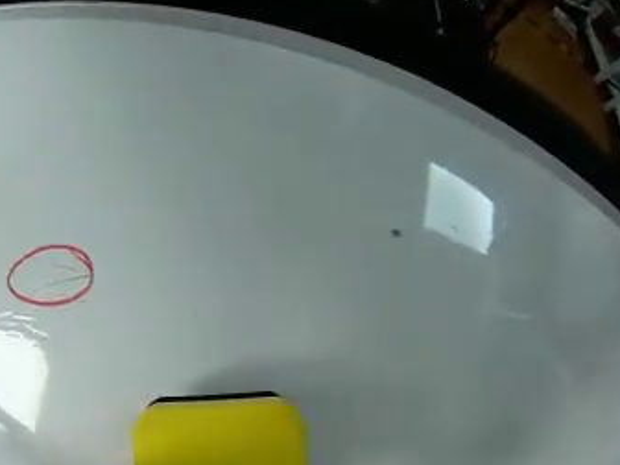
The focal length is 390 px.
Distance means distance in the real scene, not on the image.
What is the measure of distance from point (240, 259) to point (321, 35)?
0.449 ft

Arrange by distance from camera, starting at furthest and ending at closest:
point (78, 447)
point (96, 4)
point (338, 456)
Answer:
point (96, 4), point (338, 456), point (78, 447)

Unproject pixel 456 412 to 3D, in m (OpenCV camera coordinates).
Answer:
(0.073, 0.079, 0.161)

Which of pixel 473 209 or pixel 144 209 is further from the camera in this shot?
pixel 473 209

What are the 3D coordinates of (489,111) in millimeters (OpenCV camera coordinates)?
(116, -80, 220)

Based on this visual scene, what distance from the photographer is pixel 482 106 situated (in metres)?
0.220

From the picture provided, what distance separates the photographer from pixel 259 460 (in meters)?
0.085

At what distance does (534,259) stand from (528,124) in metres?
0.099

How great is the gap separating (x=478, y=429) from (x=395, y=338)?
6.8cm

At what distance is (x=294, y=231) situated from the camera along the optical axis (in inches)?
6.38

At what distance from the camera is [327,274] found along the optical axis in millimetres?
161

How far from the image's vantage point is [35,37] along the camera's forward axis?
16.0cm

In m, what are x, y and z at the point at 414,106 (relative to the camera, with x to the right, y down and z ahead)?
(0.059, -0.070, 0.200)

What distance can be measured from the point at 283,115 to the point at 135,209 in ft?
0.261

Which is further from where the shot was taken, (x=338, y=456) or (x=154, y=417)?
(x=338, y=456)

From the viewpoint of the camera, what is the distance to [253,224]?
0.159 meters

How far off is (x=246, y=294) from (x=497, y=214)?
14.1 cm

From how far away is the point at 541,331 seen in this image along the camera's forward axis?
0.613ft

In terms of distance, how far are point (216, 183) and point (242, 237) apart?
0.084ft

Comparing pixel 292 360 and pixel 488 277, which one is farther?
pixel 488 277

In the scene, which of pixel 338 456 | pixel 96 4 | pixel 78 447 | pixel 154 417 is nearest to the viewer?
pixel 154 417

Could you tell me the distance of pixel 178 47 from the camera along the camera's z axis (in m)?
0.176

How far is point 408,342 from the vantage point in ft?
0.533
